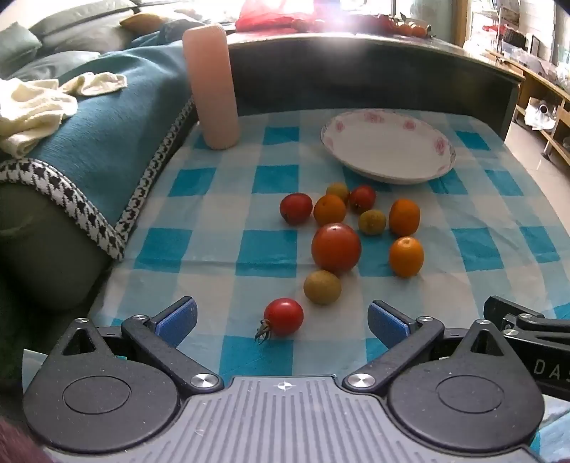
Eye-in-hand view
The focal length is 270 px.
how far between the small stemmed cherry tomato at (283, 316) and the pink cylinder at (213, 86)
Use mm.
=> 292 millimeters
What gripper opening do I need for the small stemmed cherry tomato at (283, 316)? Use mm.
=> 32 millimeters
Say which is nearer to the lens: the pink cylinder at (213, 86) or the small stemmed cherry tomato at (283, 316).
=> The small stemmed cherry tomato
